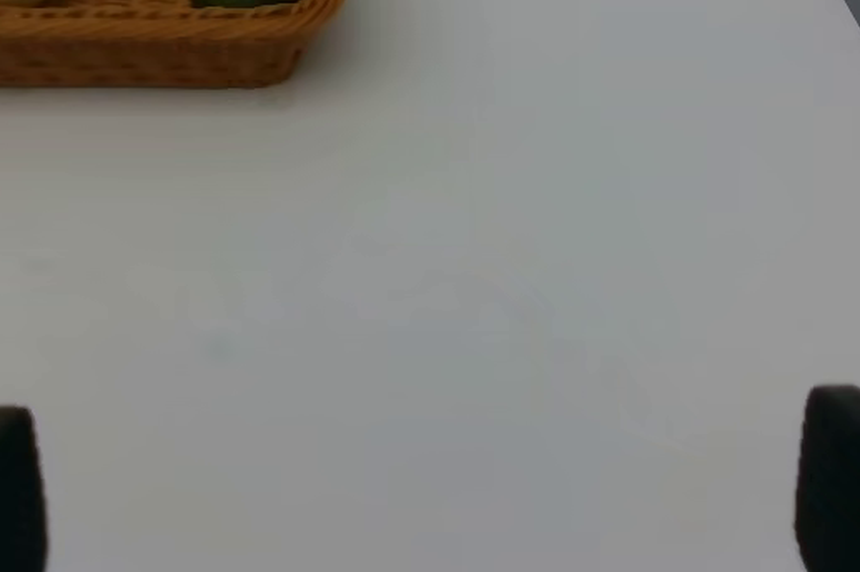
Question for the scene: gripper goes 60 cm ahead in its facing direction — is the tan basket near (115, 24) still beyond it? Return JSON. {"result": false}
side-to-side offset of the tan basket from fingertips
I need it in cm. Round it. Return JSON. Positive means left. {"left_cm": 14}
